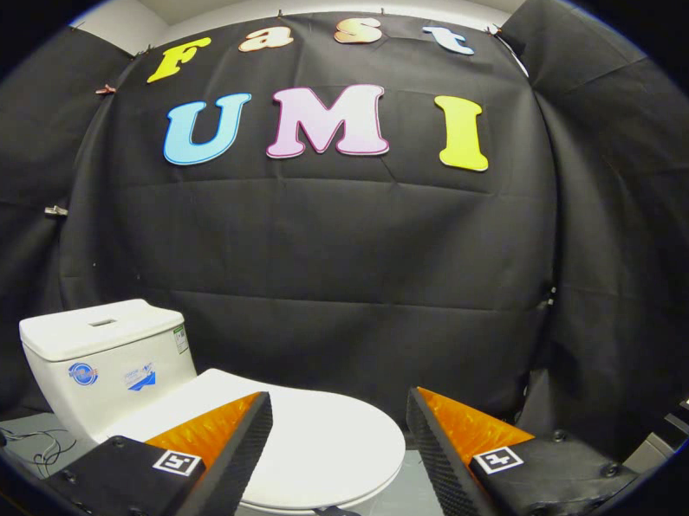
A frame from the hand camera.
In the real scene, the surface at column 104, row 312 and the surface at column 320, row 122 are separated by 0.80 m, point to point.
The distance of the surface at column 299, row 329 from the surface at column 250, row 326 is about 0.14 m.
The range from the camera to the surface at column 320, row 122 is 0.75 m.
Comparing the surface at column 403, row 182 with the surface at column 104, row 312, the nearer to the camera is the surface at column 104, row 312.
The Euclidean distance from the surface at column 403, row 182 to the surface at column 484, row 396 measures 0.80 m.
